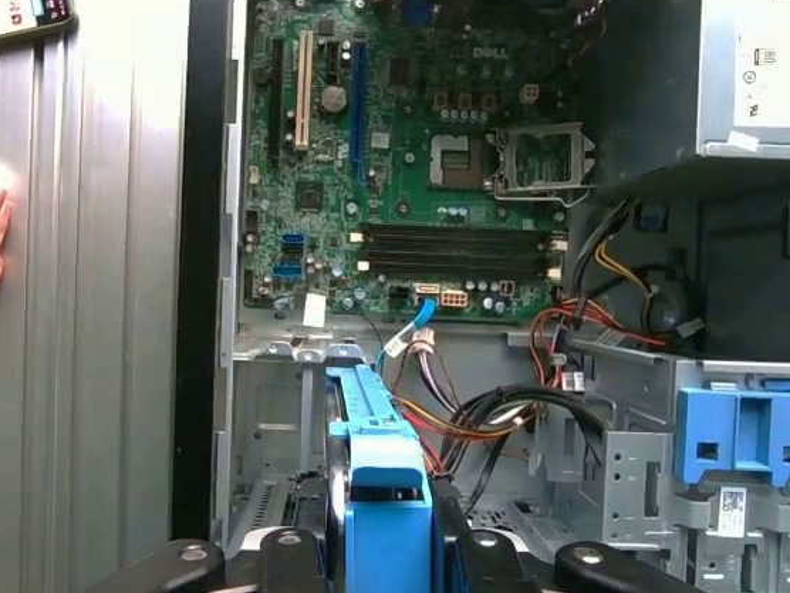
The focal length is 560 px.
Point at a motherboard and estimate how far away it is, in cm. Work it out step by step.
Location: (415, 144)
Opposite edges: (408, 314), (424, 3)
Size in pixels = √((424 - 408)² + (314 - 3)²) = 311 px
Actual size ≈ 23.7 cm
Distance from the camera = focal length · actual size / size in pixels = 560 · 23.7 / 311 = 42.7 cm
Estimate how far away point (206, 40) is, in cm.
27.1
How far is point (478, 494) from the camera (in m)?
0.434
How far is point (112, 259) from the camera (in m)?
0.447
